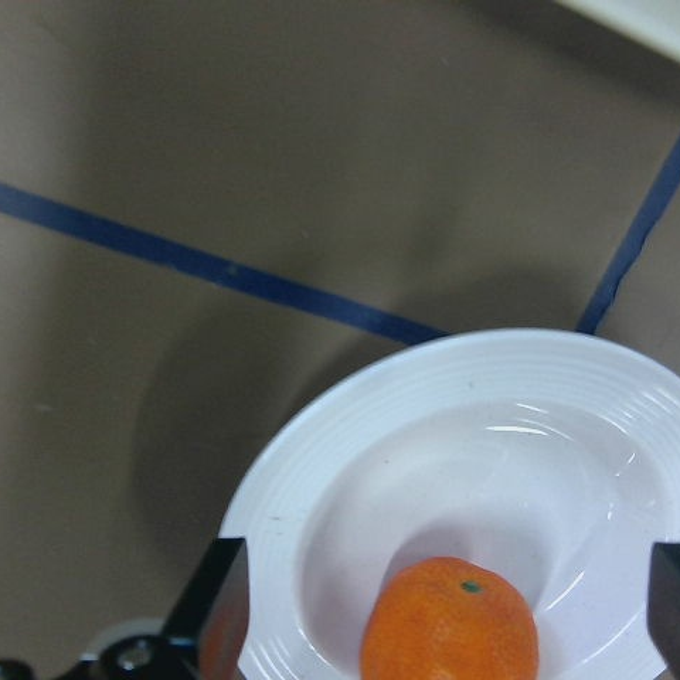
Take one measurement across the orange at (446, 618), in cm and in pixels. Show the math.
True span ≈ 6.8 cm
Edges: (370, 618), (531, 618)
Span in the image = 531 - 370 = 161 px
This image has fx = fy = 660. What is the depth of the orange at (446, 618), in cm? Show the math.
Distance = focal length × true span / span in the image = 660 × 6.8 / 161 = 27.9 cm
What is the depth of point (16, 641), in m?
0.303
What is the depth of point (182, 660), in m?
0.105
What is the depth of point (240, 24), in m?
0.214
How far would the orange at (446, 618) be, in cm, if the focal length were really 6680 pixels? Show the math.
Distance = focal length × true span / span in the image = 6680 × 6.8 / 161 = 282.1 cm
